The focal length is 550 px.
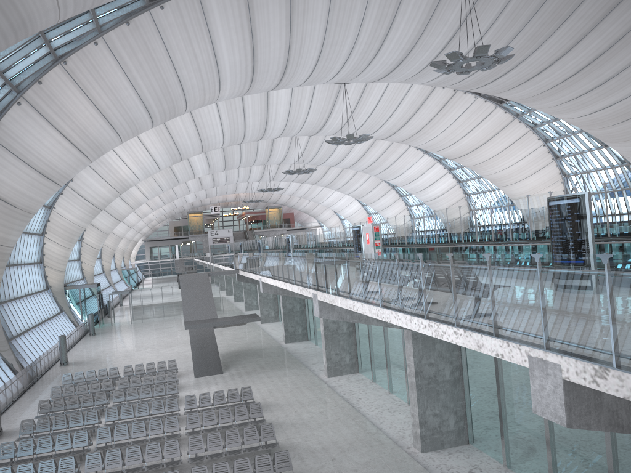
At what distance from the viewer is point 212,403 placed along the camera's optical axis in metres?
21.4

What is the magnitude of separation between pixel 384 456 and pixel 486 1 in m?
24.7

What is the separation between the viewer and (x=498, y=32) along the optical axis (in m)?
31.9

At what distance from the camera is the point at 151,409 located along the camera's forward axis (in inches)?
803

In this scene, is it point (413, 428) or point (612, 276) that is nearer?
point (612, 276)

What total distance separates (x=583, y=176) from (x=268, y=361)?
3822 cm

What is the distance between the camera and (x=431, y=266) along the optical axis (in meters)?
8.39

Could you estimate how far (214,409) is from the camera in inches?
820

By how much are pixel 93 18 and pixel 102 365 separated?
20.0 metres

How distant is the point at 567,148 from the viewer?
51.0m

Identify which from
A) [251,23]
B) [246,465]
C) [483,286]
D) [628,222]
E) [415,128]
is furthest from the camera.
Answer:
[415,128]

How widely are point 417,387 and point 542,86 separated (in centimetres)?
2880

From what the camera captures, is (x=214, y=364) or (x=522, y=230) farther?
(x=214, y=364)

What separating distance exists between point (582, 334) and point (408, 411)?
15482mm

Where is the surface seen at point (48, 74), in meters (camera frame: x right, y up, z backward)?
(-11.80, 7.17, -24.14)

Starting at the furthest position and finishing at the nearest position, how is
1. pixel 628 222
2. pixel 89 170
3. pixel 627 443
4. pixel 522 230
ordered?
1. pixel 89 170
2. pixel 522 230
3. pixel 628 222
4. pixel 627 443

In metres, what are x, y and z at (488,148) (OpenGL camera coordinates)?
(17.22, 8.72, -54.26)

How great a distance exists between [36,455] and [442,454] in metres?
12.5

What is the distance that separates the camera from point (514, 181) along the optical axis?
5720cm

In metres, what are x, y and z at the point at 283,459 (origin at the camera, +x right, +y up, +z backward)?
(-0.86, -6.02, -14.72)

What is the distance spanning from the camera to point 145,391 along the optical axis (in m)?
22.9

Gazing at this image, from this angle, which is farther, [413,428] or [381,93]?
[381,93]

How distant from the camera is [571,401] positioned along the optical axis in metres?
5.74
